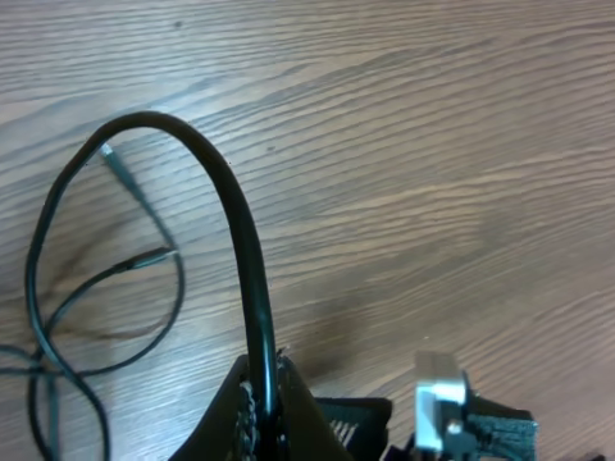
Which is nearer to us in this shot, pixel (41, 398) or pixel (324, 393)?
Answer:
Pixel (41, 398)
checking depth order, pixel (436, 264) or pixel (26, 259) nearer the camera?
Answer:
Pixel (26, 259)
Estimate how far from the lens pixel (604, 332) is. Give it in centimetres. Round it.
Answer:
About 51cm
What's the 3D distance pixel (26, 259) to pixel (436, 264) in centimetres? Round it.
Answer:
About 34cm
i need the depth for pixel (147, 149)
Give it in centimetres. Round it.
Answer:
About 29cm
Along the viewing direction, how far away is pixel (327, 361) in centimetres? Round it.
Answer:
About 37cm
